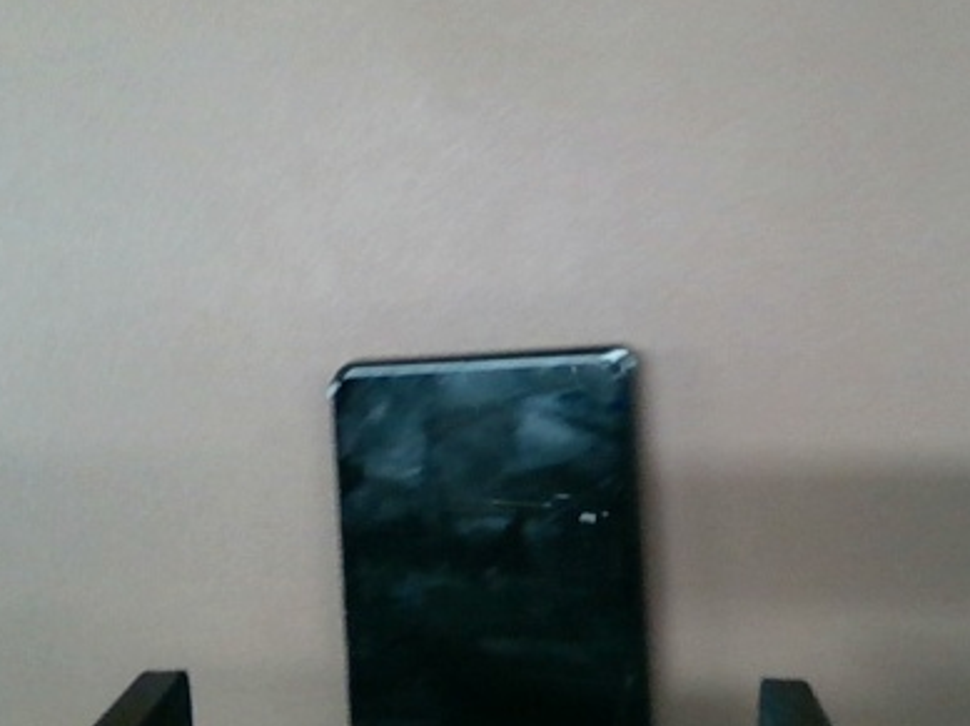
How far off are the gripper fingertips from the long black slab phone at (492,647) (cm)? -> 6 cm
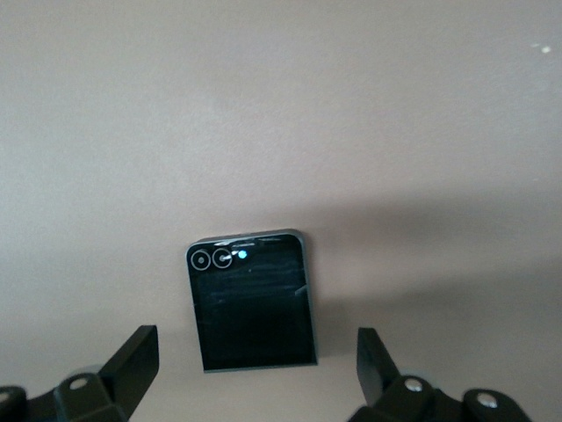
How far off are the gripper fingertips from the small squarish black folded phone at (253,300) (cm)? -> 5 cm
